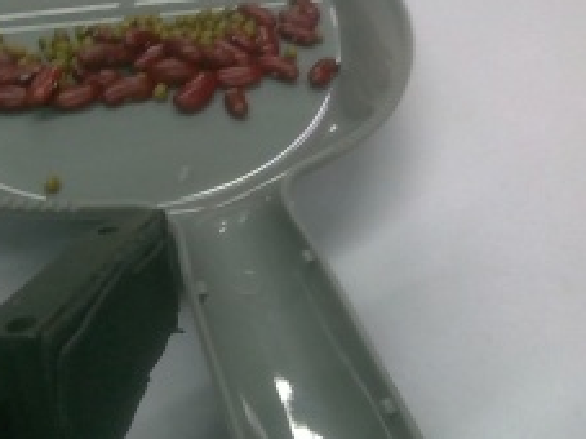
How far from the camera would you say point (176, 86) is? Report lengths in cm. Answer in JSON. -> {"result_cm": 18.8}
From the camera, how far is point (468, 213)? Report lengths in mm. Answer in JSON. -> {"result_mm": 176}
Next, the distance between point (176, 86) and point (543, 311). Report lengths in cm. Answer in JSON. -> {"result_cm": 13.5}
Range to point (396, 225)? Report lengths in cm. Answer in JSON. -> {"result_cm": 17.0}
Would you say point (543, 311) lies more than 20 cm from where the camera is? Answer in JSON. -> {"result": false}
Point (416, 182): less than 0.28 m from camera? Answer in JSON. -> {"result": true}
